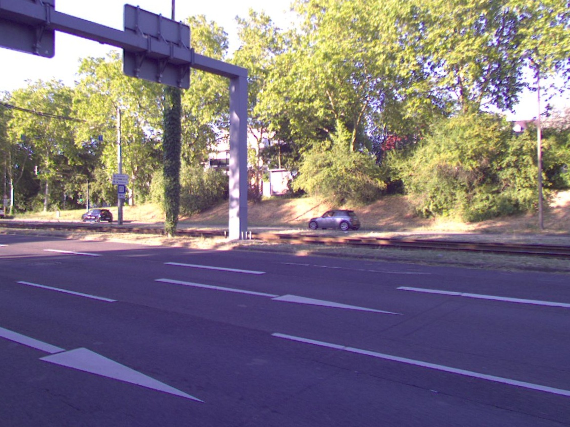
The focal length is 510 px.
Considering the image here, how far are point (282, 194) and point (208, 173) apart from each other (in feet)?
27.6

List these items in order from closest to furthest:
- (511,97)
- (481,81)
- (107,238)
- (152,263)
1. (152,263)
2. (107,238)
3. (481,81)
4. (511,97)

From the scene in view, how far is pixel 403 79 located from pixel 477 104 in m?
7.69

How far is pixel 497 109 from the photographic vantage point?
37.0m

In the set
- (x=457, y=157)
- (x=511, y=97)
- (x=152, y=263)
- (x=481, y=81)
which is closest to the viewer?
(x=152, y=263)

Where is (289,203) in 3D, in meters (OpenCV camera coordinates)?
(0.37, -0.90, 48.09)

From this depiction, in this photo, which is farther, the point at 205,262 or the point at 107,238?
the point at 107,238

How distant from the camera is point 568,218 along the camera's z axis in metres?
32.8

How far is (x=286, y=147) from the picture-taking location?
62.1m

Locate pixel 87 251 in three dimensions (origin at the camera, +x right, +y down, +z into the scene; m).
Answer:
(-5.46, 1.04, 13.61)

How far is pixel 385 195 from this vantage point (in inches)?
1738

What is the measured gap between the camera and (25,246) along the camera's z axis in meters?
15.2

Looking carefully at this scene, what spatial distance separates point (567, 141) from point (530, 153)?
16.8 ft

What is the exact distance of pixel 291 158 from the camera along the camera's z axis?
54259mm

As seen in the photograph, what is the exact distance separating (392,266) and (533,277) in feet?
8.11

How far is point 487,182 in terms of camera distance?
37.3 m

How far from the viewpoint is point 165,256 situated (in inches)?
488

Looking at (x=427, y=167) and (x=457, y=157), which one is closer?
(x=457, y=157)

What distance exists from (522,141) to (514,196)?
13.1ft

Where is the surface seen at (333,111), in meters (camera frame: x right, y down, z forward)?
(4.64, -9.71, 49.71)

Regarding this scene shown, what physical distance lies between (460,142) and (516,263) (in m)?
25.3

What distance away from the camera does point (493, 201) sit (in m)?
36.4

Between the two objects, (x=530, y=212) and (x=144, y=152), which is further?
(x=144, y=152)
